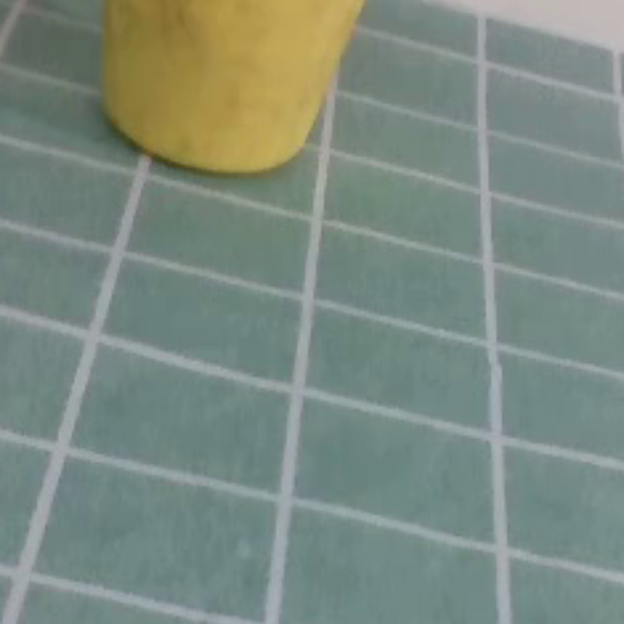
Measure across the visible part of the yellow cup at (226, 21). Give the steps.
Real span ≈ 6.7 cm
Edges: (104, 21), (354, 21)
Apparent span = 354 - 104 = 250 px
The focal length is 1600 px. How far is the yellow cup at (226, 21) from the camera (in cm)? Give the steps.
Distance = focal length × real span / apparent span = 1600 × 6.7 / 250 = 42.9 cm
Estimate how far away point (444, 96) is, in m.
0.528
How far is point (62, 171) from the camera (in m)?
0.431
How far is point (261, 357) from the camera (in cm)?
39.1
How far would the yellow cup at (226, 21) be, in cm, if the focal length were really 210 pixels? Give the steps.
Distance = focal length × real span / apparent span = 210 × 6.7 / 250 = 5.6 cm
